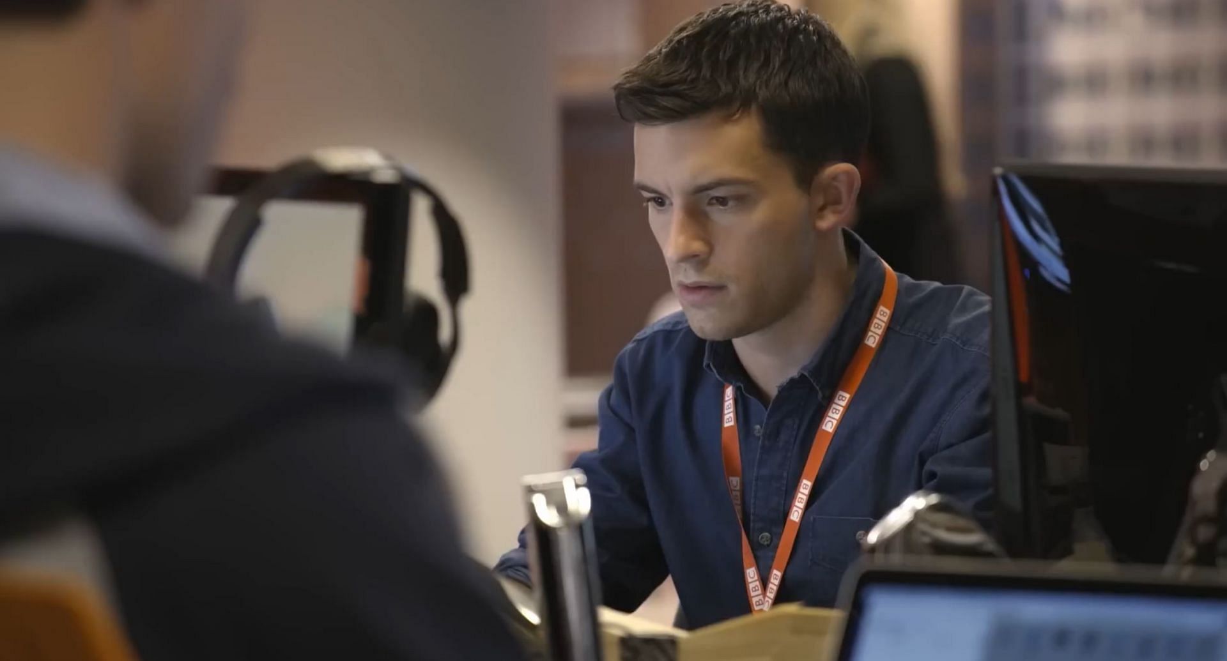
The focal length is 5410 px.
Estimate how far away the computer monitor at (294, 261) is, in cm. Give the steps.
Endpoints: (177, 247), (409, 247)
True size ~ 16.7 cm
Apparent size = 409 - 177 = 232 px
Distance from the camera = focal length * true size / apparent size = 5410 * 16.7 / 232 = 389.4 cm
